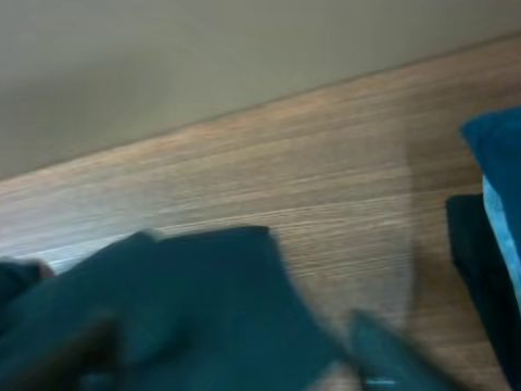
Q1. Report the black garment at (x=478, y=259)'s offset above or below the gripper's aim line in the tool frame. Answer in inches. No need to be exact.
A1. 3 down

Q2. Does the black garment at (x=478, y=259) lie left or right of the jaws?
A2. right

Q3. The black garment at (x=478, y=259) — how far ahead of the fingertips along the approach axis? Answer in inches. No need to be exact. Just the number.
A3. 6

